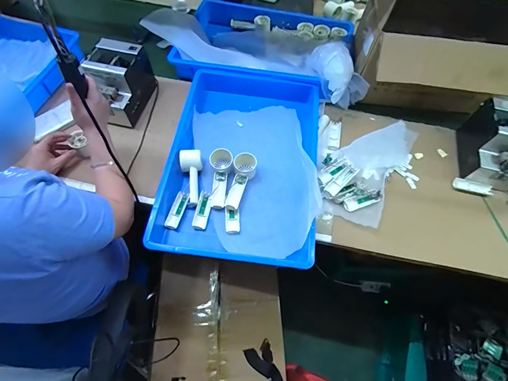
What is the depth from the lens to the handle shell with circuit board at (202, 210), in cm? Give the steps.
Edge pixels: (207, 193), (197, 229)
True size across the view ~ 9.4 cm
Size in the image = sqrt((207 - 197)**2 + (229 - 193)**2) = 37 px
Focal length ~ 280 px
Distance = focal length * true size / size in the image = 280 * 9.4 / 37 = 71.1 cm
